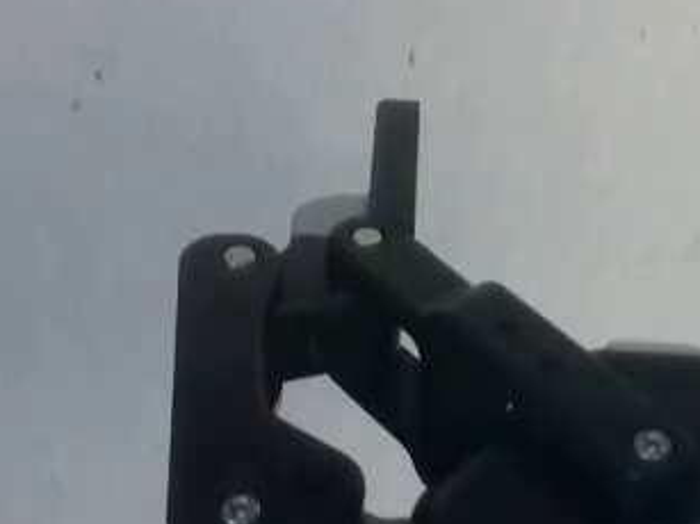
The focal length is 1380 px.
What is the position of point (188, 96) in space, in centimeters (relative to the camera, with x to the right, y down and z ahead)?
(-5.5, -5.6, 48.7)

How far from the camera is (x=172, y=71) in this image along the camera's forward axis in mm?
482

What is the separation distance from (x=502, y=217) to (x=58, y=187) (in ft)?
0.53

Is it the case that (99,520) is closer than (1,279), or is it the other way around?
(1,279)

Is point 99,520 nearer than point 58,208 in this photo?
No

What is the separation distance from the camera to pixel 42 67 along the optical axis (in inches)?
19.06

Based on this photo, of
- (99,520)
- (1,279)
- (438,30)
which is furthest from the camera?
(99,520)

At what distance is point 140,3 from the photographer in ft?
1.54

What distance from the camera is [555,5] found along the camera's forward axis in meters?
0.46

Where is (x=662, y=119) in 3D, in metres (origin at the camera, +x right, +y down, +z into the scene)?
(0.109, -0.050, 0.479)

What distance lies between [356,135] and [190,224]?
0.07 meters

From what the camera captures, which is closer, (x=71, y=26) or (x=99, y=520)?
(x=71, y=26)

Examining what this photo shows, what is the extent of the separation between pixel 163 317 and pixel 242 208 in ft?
0.20

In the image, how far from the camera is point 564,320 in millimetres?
534

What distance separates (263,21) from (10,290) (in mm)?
154

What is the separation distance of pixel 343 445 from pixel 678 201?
0.580 feet

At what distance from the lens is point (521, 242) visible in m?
0.51

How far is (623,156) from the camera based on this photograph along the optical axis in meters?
0.49

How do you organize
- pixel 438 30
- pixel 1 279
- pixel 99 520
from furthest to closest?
pixel 99 520, pixel 1 279, pixel 438 30

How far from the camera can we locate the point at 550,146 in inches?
19.22

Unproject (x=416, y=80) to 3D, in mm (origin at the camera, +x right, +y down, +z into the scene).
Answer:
(23, -62, 477)

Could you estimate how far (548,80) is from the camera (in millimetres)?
473

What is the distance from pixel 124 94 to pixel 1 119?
4.5cm
